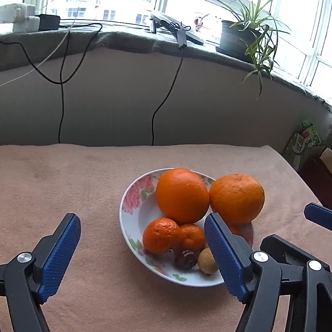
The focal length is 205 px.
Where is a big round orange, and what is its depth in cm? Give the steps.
Position in the image: (181, 195)
Edges: (157, 203), (207, 189)
Span in the image = sqrt((207 - 157)^2 + (203 - 189)^2) = 52 px
Real span ≈ 6.3 cm
Distance = focal length * real span / span in the image = 205 * 6.3 / 52 = 24.8 cm
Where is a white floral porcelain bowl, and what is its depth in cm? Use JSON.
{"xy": [133, 203], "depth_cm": 25.0}
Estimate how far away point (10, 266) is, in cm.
6.2
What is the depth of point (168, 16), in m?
0.737
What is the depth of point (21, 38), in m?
0.319
